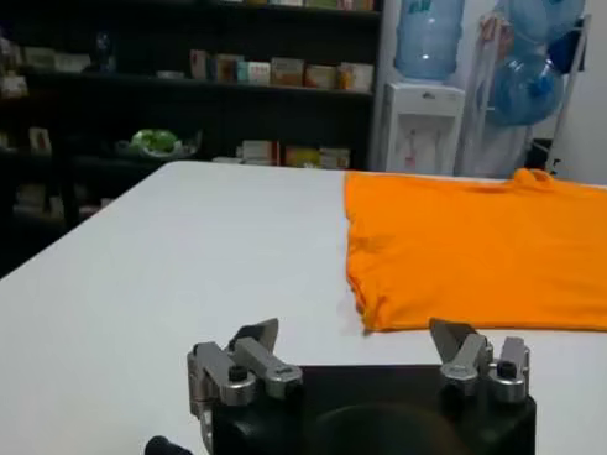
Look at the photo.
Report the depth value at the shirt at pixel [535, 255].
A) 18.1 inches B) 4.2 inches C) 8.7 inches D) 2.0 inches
A
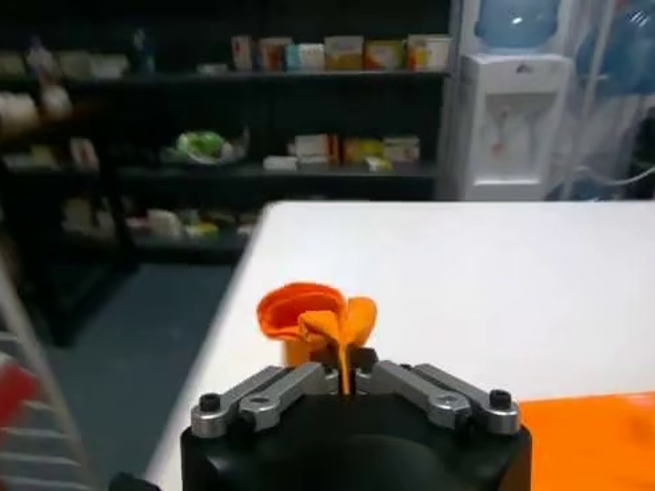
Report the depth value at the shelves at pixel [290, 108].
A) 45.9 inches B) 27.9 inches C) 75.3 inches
C
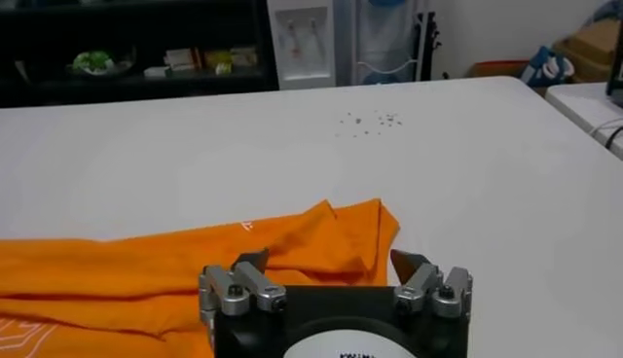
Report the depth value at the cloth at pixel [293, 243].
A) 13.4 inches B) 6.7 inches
A
